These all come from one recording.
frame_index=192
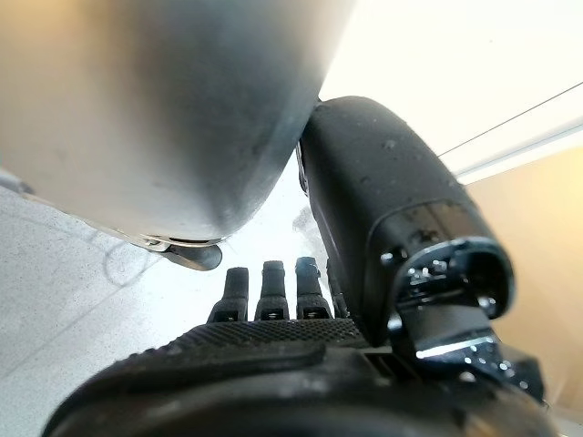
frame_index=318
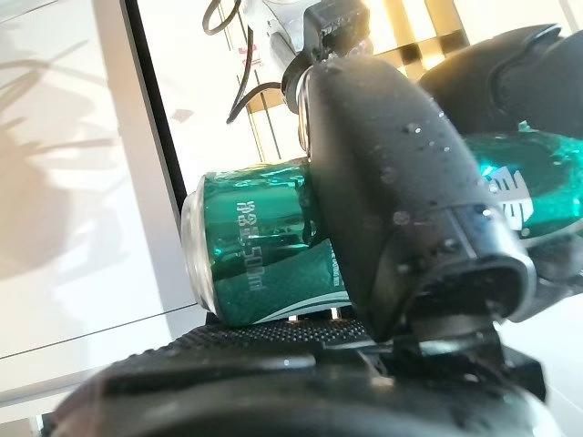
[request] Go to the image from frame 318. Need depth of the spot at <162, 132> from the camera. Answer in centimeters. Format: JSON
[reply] {"answer_cm": 33.4}
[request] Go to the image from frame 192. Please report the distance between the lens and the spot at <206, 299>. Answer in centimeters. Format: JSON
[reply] {"answer_cm": 73.6}
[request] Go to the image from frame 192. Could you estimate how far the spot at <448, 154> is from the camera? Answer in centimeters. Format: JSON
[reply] {"answer_cm": 61.0}
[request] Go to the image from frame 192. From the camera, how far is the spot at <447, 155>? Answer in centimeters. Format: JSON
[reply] {"answer_cm": 61.2}
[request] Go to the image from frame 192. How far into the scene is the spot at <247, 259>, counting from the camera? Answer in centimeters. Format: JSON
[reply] {"answer_cm": 74.7}
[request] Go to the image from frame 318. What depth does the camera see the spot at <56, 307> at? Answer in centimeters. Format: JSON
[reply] {"answer_cm": 35.9}
